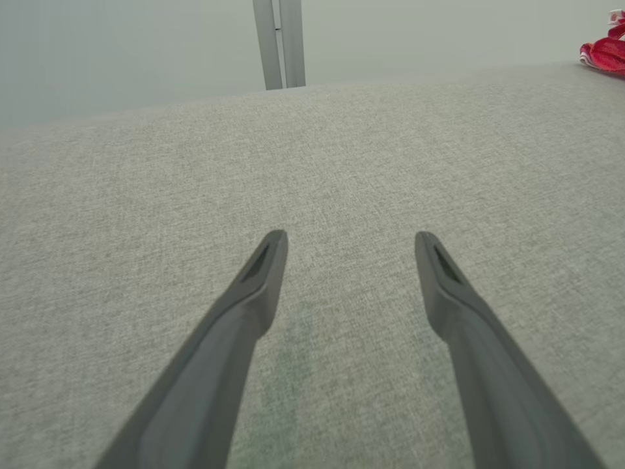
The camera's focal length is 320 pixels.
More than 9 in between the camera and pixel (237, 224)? no
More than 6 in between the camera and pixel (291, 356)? no
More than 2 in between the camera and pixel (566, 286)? yes
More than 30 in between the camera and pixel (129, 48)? no
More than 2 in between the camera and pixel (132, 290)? yes
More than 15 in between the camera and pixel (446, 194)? no
